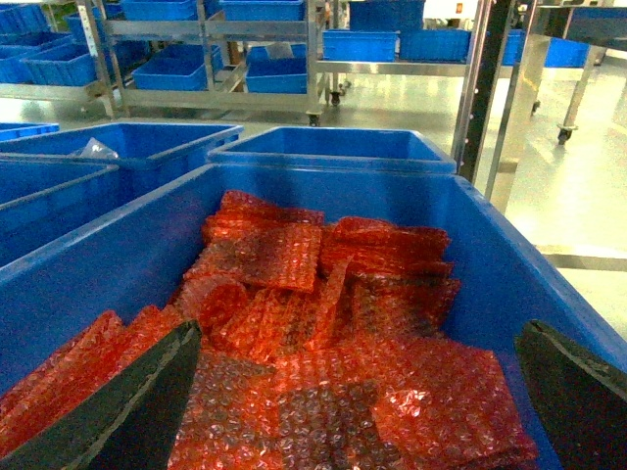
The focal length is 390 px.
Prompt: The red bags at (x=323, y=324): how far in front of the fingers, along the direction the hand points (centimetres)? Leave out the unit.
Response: 17.1

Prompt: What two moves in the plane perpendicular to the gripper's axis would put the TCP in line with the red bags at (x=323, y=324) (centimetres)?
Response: left: 0.8, then down: 15.1

